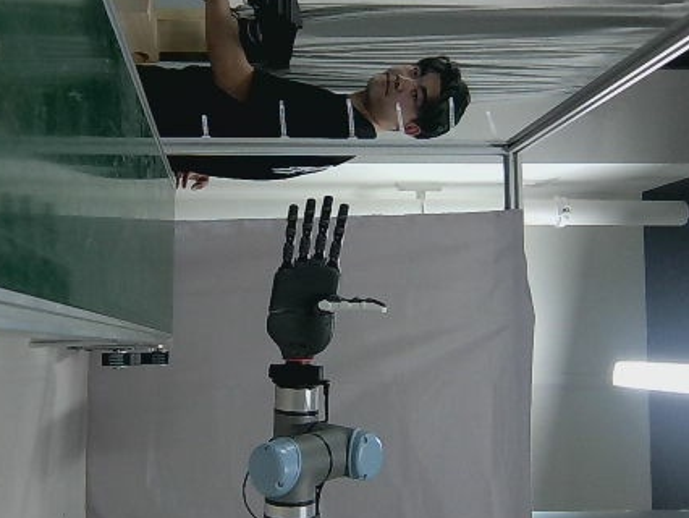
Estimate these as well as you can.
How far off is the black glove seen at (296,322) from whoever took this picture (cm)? Approximately 122.4 cm
